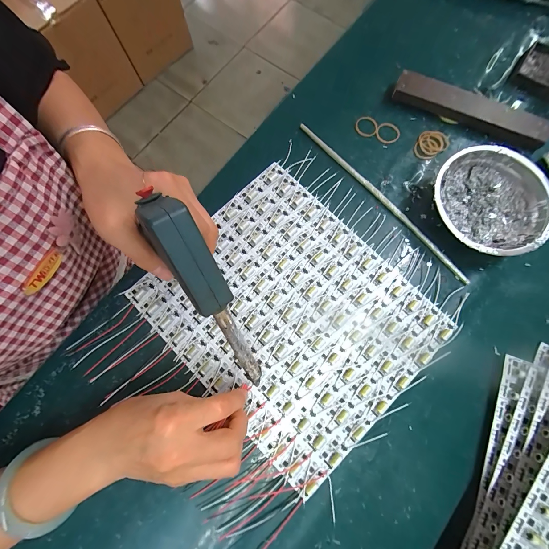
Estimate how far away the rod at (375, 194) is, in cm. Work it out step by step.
Opposite edges: (300, 123), (469, 282)
True size ≈ 28.4 cm
Size in pixels = √((469 − 300)² + (282 − 123)²) = 232 px
Focal length ≈ 260 px
Depth = focal length × true size / size in pixels = 260 × 28.4 / 232 = 31.8 cm
